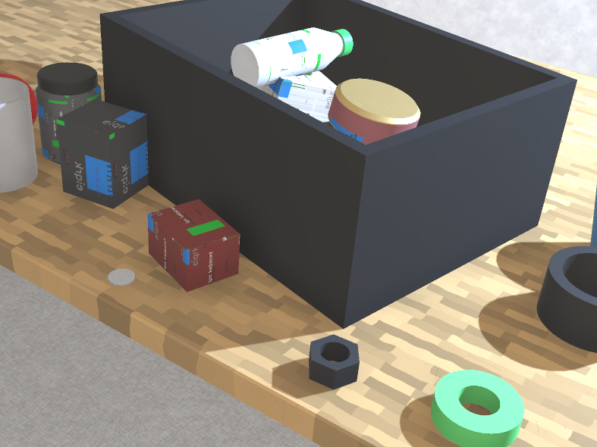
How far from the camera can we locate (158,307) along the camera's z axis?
706 millimetres

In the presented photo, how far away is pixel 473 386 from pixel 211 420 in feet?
4.139

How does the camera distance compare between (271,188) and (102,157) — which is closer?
(271,188)

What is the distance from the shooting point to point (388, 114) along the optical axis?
0.735 metres

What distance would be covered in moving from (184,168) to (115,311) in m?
0.181

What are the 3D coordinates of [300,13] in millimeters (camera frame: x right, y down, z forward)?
(2, -272, 1031)

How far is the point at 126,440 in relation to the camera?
1.728m

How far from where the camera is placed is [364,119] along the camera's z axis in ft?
2.395

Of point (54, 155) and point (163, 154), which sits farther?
point (54, 155)

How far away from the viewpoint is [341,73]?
1.016m

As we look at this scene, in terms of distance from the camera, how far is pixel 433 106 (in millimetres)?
919

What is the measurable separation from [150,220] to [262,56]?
0.694 ft

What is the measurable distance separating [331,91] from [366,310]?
269 mm

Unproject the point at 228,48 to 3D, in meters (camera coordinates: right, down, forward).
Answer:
(-0.085, -0.215, 0.976)

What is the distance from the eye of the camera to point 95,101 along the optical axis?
0.861 metres

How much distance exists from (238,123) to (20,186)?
28.8 centimetres

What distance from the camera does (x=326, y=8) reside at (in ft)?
3.285

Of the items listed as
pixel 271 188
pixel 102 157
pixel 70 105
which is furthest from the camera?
pixel 70 105

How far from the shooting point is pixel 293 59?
0.848 m

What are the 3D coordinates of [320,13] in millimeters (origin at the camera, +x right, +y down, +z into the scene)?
(28, -267, 1012)

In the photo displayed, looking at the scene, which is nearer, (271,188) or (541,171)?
(271,188)

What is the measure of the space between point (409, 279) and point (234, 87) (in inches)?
9.32

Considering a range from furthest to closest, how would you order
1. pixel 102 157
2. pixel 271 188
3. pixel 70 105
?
pixel 70 105
pixel 102 157
pixel 271 188
